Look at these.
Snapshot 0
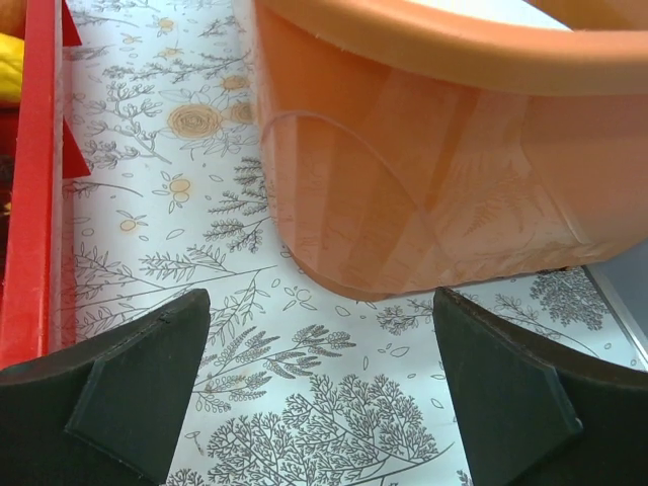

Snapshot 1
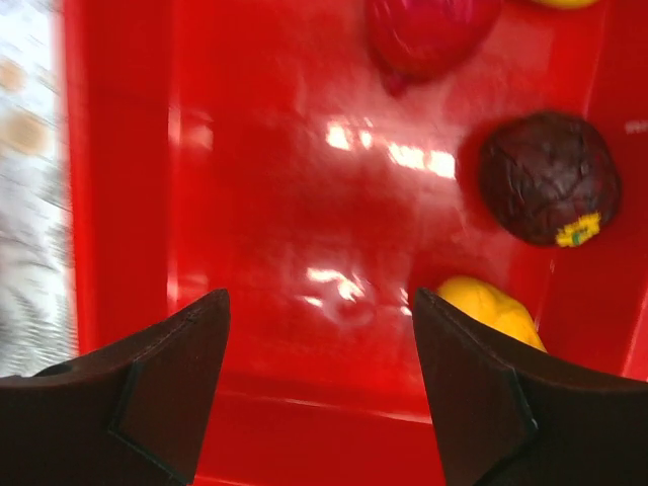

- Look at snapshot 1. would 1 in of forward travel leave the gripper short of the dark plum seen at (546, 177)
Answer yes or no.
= yes
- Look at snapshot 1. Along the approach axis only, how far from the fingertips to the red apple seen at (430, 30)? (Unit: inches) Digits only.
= 4.3
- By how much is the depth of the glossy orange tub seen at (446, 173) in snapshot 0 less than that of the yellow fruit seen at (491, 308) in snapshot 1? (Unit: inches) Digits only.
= 2.8
